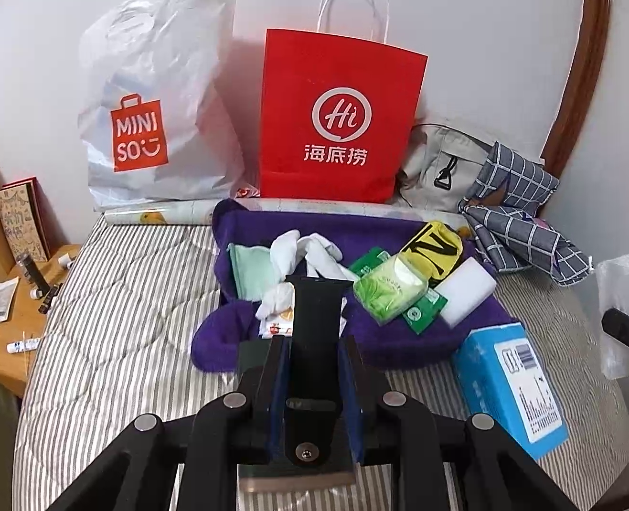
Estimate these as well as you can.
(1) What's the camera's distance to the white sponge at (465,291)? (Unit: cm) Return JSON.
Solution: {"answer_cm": 31}
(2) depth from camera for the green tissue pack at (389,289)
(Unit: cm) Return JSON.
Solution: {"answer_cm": 32}
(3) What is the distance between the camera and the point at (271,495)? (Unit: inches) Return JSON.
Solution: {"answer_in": 7}
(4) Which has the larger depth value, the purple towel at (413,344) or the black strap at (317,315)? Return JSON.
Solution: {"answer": "purple towel"}
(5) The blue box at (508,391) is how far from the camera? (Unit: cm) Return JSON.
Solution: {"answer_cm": 21}
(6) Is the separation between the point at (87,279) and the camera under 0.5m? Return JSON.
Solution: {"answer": true}
